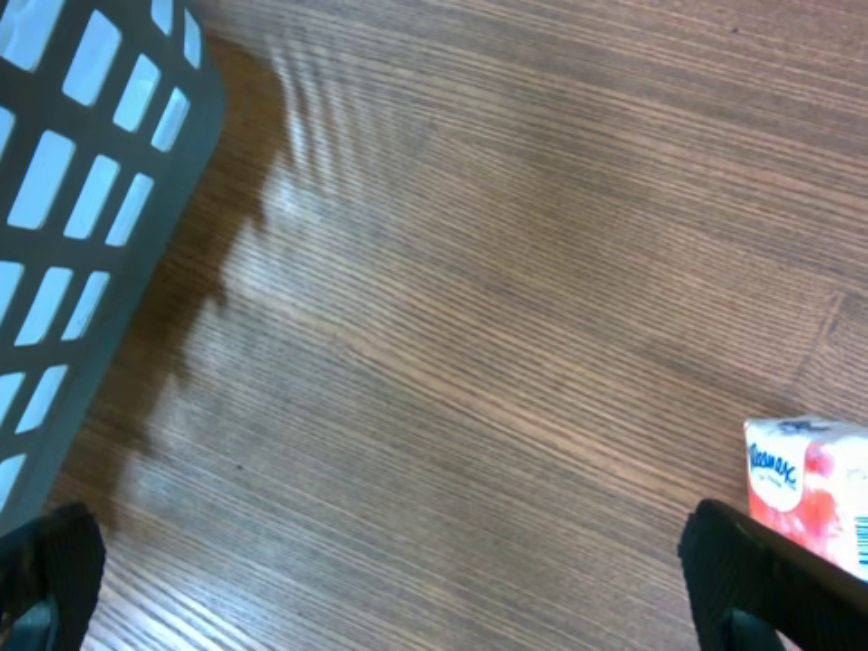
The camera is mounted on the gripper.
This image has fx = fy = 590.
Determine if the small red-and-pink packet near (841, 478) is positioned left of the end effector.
no
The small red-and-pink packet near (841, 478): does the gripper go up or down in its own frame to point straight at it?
down
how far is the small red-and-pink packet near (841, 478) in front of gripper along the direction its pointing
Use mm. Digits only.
57
